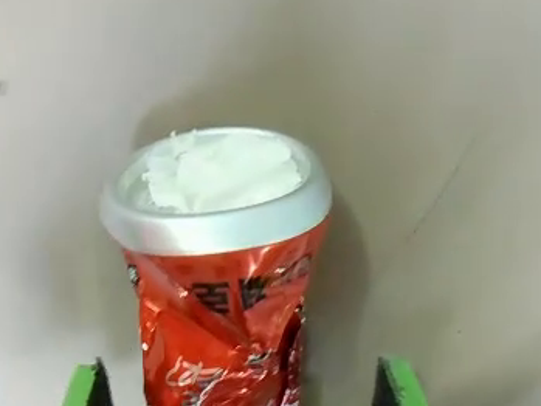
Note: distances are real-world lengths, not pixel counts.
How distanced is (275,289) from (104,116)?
0.07 metres

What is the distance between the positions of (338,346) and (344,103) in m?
0.07

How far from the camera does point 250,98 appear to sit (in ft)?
0.45

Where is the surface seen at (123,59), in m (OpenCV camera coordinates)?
(-0.036, -0.036, 0.132)

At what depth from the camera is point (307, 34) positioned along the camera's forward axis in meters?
0.13

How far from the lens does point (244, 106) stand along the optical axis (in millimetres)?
138

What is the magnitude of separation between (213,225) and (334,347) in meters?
0.09

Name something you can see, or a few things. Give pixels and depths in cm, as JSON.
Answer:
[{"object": "red can", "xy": [230, 399], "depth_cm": 11.7}]

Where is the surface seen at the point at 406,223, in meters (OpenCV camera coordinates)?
(0.038, 0.005, 0.151)

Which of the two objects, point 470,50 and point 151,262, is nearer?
point 151,262

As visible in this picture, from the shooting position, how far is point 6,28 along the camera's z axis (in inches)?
4.99

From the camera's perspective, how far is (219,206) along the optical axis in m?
0.10

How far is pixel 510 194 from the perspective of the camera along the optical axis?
149 millimetres

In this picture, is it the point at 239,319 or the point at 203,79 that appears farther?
the point at 203,79

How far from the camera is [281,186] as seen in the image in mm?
106

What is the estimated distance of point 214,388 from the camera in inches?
4.60

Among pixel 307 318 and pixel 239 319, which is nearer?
pixel 239 319

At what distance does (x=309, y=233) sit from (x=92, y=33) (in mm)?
74
